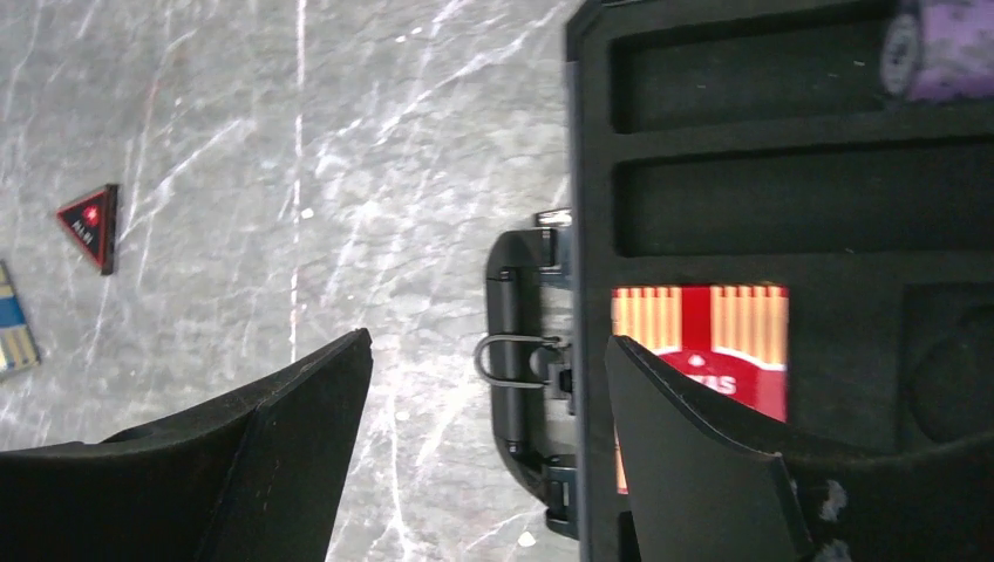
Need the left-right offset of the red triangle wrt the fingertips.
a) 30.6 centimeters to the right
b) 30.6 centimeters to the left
b) 30.6 centimeters to the left

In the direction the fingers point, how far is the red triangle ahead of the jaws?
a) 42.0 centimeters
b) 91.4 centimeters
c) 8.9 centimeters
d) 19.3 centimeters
d) 19.3 centimeters

